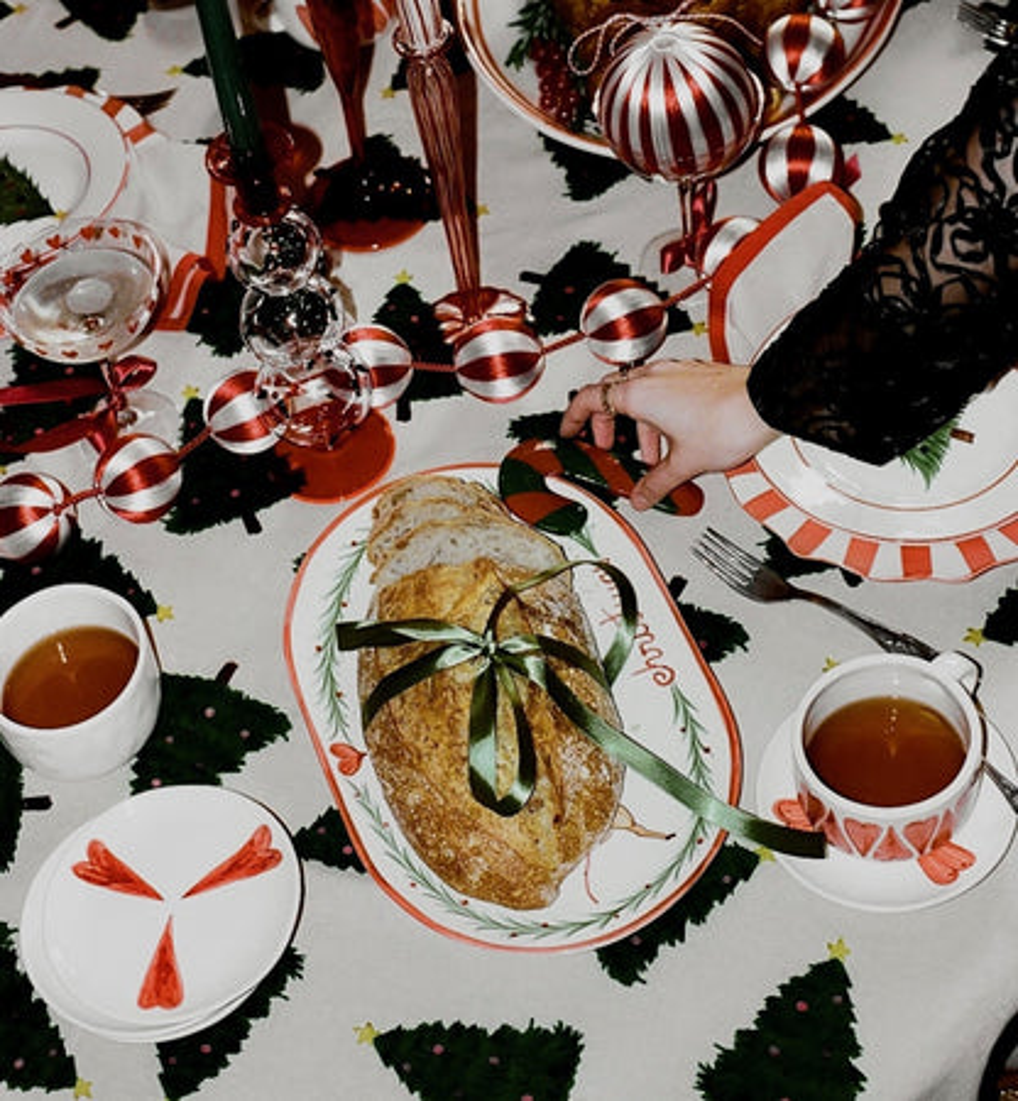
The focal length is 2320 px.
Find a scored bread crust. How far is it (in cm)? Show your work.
Position in the image: (441, 715)
Edges: (456, 480), (520, 906)
Span in pixels = √((520 - 456)² + (906 - 480)²) = 431 px
True span ≈ 20.0 cm
Distance = focal length × true span / span in pixels = 2320 × 20.0 / 431 = 107.7 cm
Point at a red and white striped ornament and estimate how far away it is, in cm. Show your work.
Position in the image: (679, 101)
Edges: (603, 81), (757, 123)
Span in pixels = √((757 - 603)² + (123 - 81)²) = 160 px
True span ≈ 8.1 cm
Distance = focal length × true span / span in pixels = 2320 × 8.1 / 160 = 117.5 cm
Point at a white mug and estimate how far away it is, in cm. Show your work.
Position in the image: (901, 818)
Edges: (872, 860), (913, 659)
Span in pixels = √((913 - 872)² + (860 - 659)²) = 205 px
True span ≈ 9.2 cm
Distance = focal length × true span / span in pixels = 2320 × 9.2 / 205 = 104.1 cm
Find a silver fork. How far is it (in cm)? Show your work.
Position in the image: (781, 588)
Edges: (693, 544), (933, 656)
Span in pixels = √((933 - 693)² + (656 - 544)²) = 265 px
True span ≈ 13.5 cm
Distance = focal length × true span / span in pixels = 2320 × 13.5 / 265 = 118.2 cm
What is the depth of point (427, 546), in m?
1.151
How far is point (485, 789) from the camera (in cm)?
104.4
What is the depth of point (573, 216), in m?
1.358
